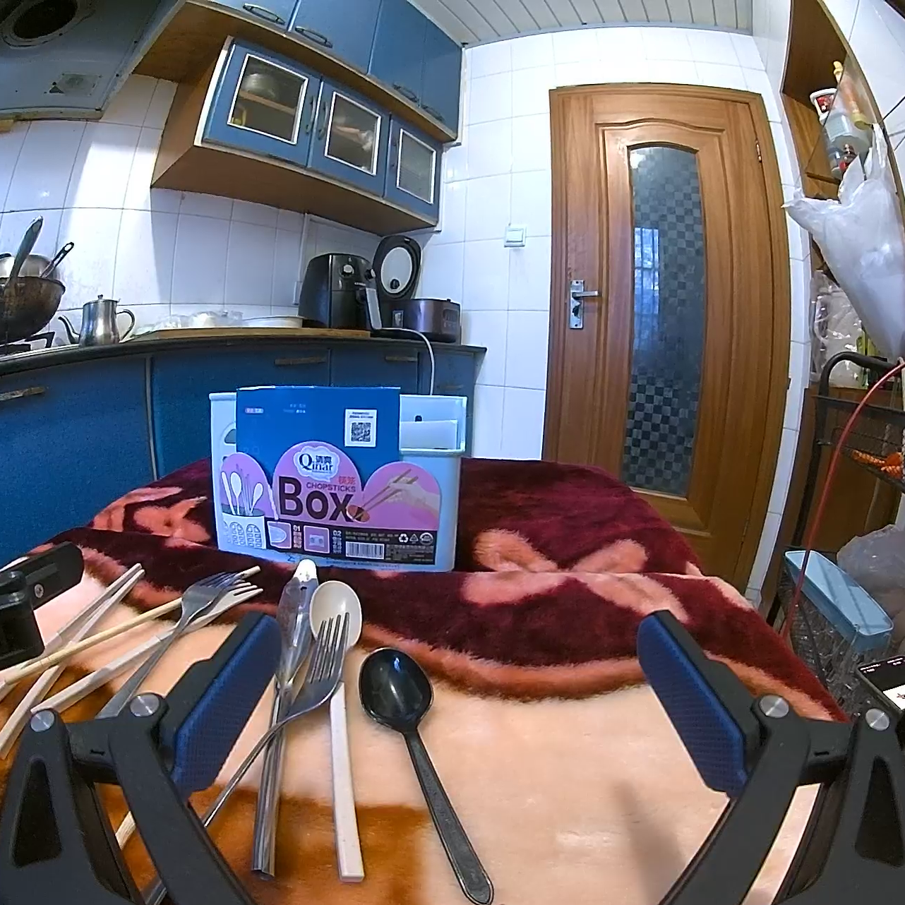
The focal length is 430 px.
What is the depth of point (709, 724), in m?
0.07
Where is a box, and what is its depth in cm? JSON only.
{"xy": [344, 476], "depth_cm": 27.1}
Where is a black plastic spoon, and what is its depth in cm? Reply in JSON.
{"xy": [394, 690], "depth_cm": 15.8}
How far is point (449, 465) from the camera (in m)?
0.28
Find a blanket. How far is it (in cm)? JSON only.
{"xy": [583, 804], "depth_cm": 11.5}
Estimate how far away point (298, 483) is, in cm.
27.2
